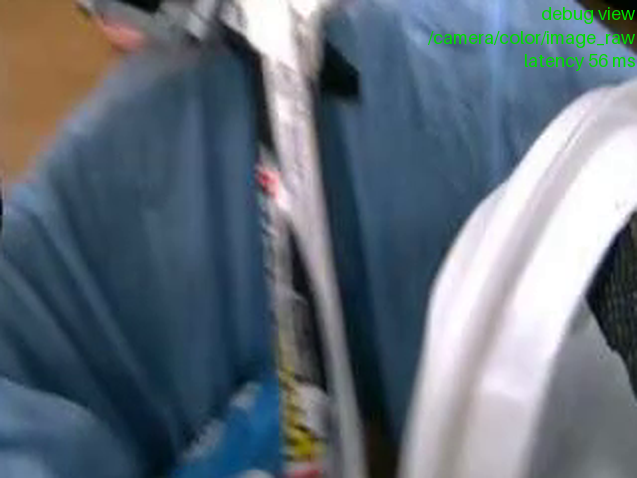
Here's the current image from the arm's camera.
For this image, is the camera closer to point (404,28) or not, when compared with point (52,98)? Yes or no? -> Yes.
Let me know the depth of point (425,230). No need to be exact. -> Around 28 cm.
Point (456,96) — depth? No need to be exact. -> Around 26 cm.
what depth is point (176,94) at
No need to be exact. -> Around 27 cm.
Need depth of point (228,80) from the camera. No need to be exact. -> Around 27 cm.
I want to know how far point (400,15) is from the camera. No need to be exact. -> Around 27 cm.
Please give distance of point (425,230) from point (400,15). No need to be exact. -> Around 7 cm.
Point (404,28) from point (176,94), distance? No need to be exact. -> Around 10 cm.
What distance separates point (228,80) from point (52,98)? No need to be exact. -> Around 76 cm.
